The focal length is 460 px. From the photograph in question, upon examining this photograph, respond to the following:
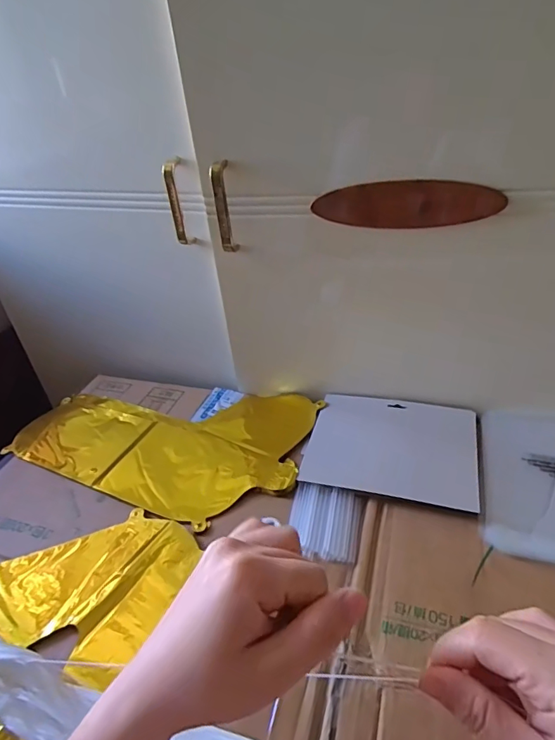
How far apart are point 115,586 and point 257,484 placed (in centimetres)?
17.8

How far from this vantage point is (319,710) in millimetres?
361

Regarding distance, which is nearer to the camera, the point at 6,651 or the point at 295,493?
the point at 6,651

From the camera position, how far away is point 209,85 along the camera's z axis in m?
0.53

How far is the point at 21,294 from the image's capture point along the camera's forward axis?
99.2 cm

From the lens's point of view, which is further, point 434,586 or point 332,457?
point 332,457

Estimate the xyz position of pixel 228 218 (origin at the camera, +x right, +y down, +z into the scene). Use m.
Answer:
(-0.057, -0.176, 0.540)

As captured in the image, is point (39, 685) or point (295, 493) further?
point (295, 493)

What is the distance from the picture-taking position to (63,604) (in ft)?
1.45

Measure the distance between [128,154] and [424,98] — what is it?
0.79 meters

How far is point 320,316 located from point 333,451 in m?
0.21

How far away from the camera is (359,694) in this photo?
0.36 metres

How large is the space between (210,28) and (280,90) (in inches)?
5.03

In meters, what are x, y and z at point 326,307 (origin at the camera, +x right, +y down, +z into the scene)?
(0.073, -0.093, 0.695)

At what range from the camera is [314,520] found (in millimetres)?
495

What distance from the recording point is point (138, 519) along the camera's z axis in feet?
1.70

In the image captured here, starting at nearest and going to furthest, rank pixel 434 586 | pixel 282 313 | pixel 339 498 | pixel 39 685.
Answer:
pixel 39 685 → pixel 434 586 → pixel 339 498 → pixel 282 313

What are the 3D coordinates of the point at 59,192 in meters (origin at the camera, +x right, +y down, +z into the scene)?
(-0.479, -0.391, 1.023)

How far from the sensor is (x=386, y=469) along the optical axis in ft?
1.79

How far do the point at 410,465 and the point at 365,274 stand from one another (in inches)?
11.77

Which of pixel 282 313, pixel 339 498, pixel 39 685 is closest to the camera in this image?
pixel 39 685

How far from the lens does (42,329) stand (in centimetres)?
110.3

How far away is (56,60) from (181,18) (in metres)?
0.75
